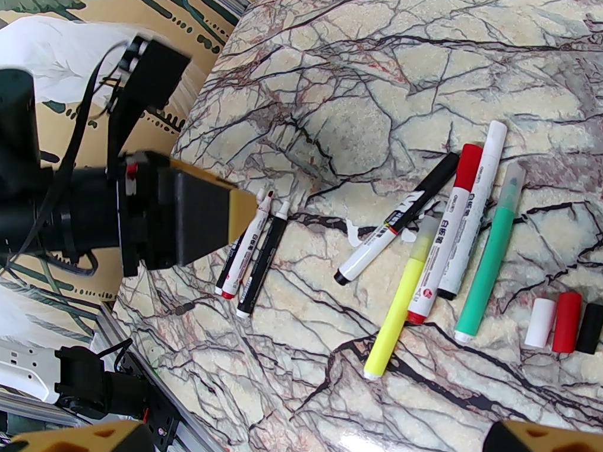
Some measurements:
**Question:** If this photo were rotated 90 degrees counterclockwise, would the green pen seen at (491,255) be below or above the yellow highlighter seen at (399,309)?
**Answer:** above

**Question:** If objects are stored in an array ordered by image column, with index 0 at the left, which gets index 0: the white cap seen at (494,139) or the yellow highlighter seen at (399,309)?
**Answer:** the yellow highlighter

